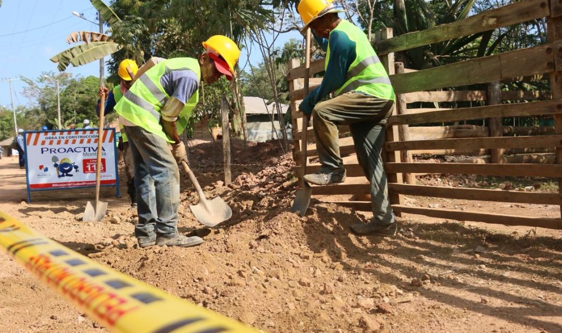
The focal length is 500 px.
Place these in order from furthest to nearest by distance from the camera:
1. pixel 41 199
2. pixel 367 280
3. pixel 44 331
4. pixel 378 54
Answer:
pixel 41 199 > pixel 378 54 > pixel 367 280 > pixel 44 331

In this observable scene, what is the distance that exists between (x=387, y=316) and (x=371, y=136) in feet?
6.58

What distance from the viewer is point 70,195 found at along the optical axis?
10.1 metres

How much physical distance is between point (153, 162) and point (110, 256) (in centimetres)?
96

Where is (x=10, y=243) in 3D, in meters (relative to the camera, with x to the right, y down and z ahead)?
(-0.83, 0.24, 1.54)

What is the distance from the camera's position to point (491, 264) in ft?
12.8

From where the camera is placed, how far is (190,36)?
13.4 meters

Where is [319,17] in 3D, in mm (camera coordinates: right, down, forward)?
(354, -1363, 4614)

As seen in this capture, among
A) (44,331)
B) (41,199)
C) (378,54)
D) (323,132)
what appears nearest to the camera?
(44,331)

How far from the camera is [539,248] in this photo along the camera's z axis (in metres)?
4.05

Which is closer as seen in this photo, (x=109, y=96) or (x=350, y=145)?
(x=350, y=145)

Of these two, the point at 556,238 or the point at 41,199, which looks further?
the point at 41,199

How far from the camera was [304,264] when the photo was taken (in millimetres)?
4087

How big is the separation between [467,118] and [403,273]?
165 centimetres

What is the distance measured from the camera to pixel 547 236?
4330 millimetres

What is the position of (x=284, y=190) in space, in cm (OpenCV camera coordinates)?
(5, 37, 783)

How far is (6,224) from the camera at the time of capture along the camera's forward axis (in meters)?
1.82

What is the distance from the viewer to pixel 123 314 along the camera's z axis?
94 cm

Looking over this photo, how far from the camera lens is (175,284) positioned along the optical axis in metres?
3.68

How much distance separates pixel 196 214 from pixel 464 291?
2865mm

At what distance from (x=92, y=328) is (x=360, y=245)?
92.8 inches

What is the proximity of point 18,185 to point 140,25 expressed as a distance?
5.36 metres

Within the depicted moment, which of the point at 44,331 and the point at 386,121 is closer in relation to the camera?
the point at 44,331
